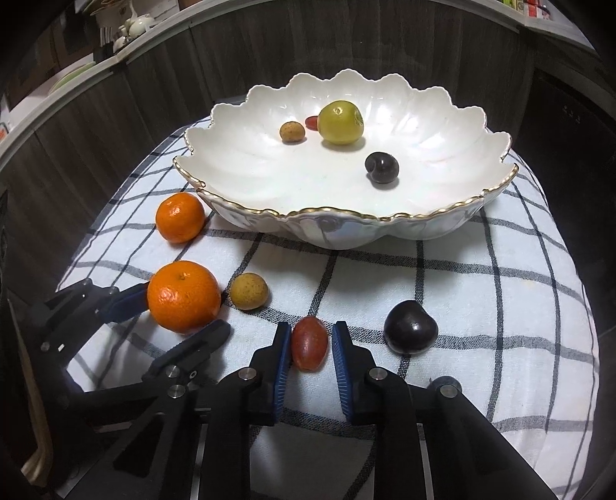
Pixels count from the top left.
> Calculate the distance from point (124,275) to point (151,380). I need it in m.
0.142 meters.
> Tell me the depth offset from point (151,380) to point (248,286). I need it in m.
0.052 meters.
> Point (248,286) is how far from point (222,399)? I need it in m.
0.074 meters.
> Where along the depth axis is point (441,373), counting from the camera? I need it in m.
0.104 meters.
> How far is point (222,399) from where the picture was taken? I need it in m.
0.063 meters.
